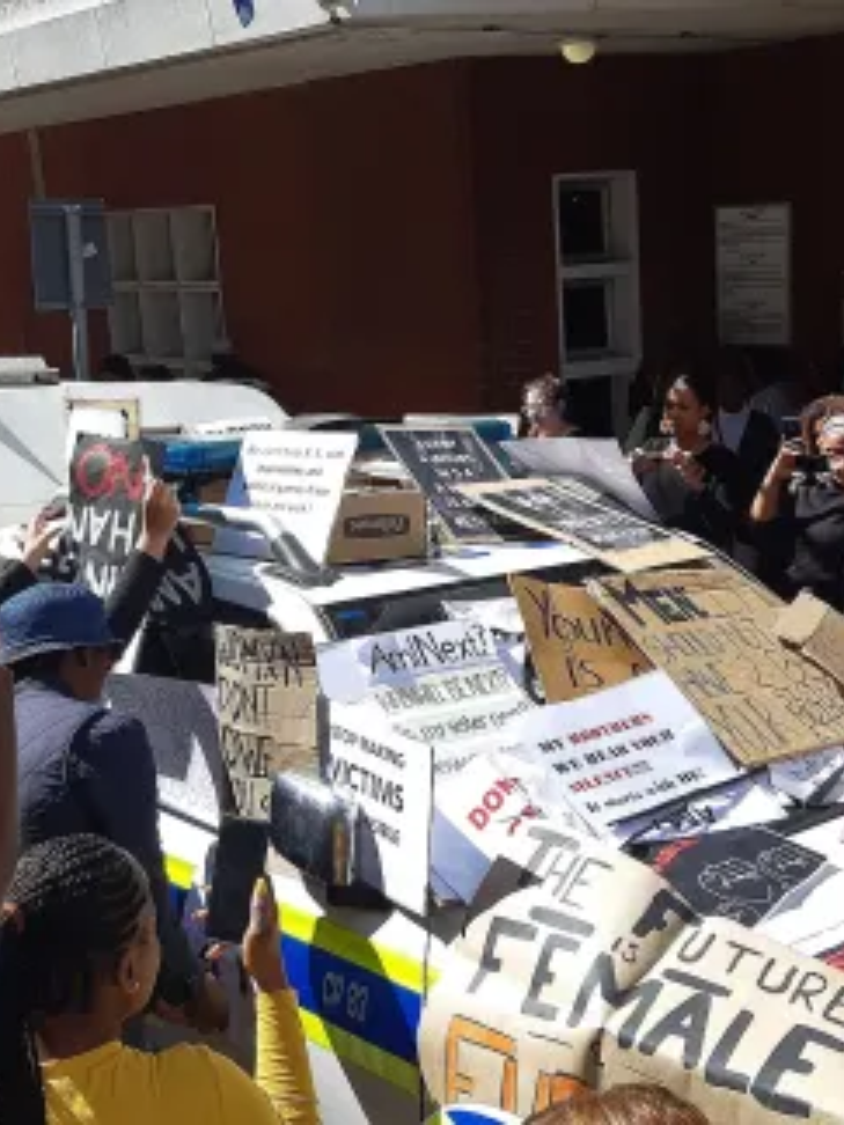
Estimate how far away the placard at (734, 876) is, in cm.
371.3
